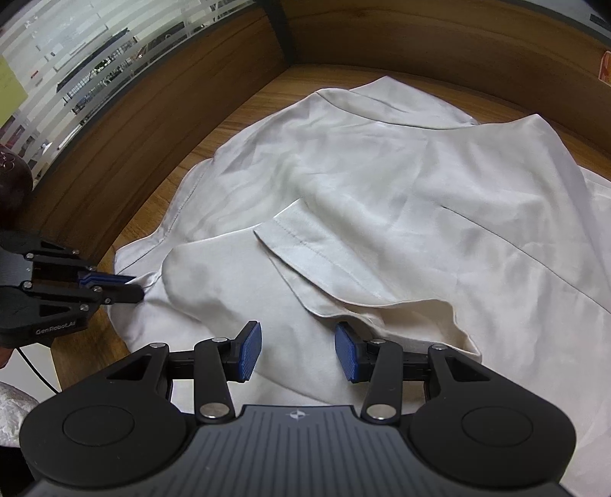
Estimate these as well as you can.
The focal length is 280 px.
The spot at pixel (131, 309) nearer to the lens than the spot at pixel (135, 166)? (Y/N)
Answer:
Y
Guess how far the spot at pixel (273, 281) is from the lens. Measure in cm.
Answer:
20.2 cm
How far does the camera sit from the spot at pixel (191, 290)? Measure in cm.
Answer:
21.6 cm
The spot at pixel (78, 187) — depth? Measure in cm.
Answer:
25.6 cm
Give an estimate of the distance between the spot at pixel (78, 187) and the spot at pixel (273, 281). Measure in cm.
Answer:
26.9 cm
